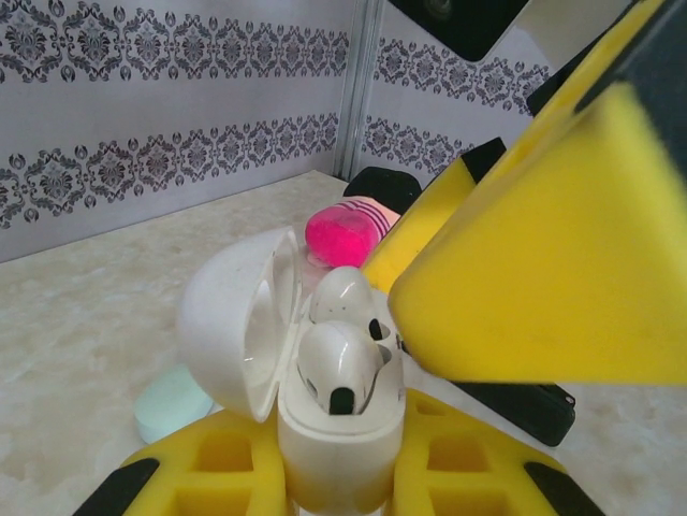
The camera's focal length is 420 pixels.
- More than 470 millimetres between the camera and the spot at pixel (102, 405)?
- nope
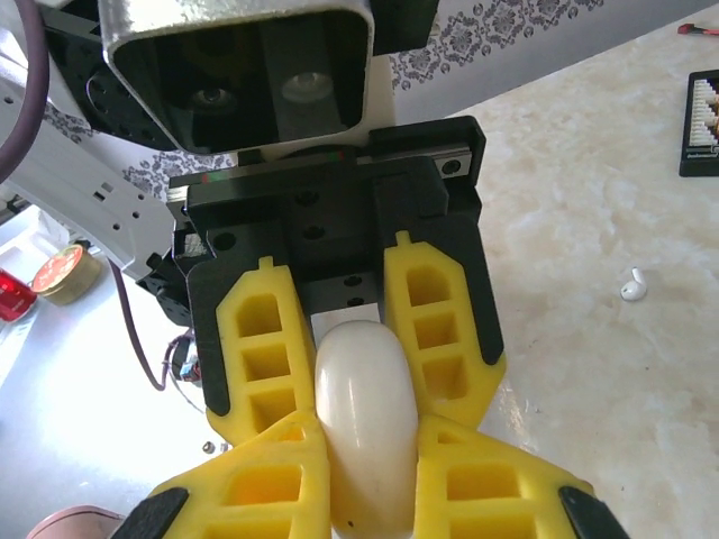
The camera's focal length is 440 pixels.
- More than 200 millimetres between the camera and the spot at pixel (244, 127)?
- nope
